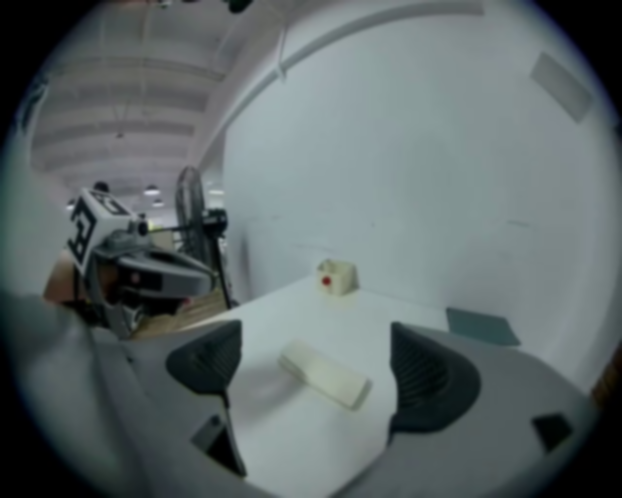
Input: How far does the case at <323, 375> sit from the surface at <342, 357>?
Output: ~0.077 metres.
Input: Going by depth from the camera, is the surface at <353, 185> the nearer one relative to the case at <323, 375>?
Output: No.
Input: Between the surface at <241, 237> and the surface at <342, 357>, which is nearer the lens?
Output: The surface at <342, 357>.
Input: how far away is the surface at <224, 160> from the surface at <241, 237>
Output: ~1.010 metres.
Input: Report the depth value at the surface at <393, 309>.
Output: ~0.431 metres.
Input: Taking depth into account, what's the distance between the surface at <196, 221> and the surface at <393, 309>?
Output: ~1.248 metres.
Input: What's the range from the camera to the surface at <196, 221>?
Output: ~0.884 metres.
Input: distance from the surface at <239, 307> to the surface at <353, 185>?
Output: ~0.612 metres.
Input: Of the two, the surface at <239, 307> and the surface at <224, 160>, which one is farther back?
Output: The surface at <224, 160>.
